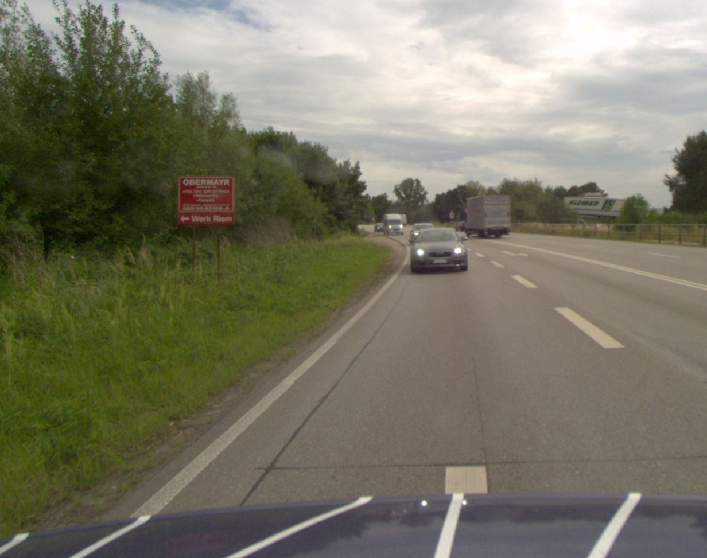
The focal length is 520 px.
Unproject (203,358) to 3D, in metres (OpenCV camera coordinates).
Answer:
(-1.74, 0.94, 7.07)

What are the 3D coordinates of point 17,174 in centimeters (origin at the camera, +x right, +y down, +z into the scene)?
(-819, -272, 1504)

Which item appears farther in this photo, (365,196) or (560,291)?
(365,196)

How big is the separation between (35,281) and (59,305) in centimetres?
234

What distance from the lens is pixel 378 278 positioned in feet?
54.8

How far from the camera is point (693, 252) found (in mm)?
20597

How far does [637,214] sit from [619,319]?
40.9 metres

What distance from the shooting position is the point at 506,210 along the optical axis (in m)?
44.1

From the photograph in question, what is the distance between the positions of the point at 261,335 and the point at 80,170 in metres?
10.0

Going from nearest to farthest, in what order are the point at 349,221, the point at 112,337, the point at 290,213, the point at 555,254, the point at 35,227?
the point at 112,337, the point at 35,227, the point at 555,254, the point at 290,213, the point at 349,221

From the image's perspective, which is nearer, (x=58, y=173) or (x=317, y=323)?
(x=317, y=323)

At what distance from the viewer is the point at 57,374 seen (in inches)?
250

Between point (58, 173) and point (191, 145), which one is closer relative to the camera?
point (58, 173)

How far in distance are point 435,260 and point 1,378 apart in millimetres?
12071

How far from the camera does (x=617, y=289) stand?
11009 millimetres

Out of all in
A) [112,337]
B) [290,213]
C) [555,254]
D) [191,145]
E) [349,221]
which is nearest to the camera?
[112,337]

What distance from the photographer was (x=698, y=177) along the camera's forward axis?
184 ft

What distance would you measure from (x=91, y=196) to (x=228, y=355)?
34.4ft

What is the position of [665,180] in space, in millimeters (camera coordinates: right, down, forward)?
(41777, -12968, 62344)

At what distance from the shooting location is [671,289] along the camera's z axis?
418 inches

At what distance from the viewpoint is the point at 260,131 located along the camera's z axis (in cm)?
5107

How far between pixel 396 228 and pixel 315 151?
81.6ft

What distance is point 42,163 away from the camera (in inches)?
559
